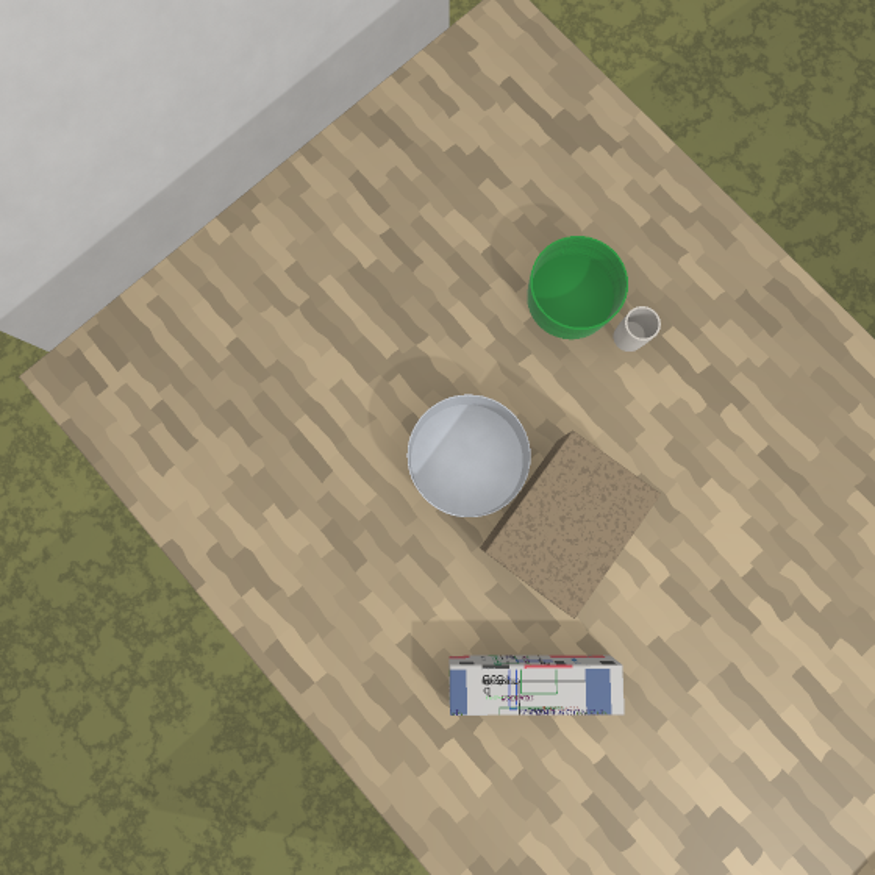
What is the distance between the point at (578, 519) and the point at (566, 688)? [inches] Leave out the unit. 6.5
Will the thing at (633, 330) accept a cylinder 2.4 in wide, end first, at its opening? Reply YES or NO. NO
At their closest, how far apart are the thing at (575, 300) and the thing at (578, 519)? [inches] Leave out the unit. 4.4
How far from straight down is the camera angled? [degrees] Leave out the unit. 8
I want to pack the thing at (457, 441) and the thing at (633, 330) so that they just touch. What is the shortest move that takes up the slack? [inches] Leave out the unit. 5.7
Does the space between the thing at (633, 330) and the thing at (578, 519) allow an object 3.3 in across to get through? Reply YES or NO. YES
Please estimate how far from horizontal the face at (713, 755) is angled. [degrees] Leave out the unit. 0
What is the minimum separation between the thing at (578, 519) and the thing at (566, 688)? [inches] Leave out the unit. 1.9
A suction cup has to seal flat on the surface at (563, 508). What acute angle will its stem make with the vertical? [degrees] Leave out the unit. 0
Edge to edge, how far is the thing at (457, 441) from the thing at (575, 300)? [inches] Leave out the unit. 4.1
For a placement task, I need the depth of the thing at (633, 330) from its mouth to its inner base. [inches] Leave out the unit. 1.6
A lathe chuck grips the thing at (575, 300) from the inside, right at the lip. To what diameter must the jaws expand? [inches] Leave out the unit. 3.9
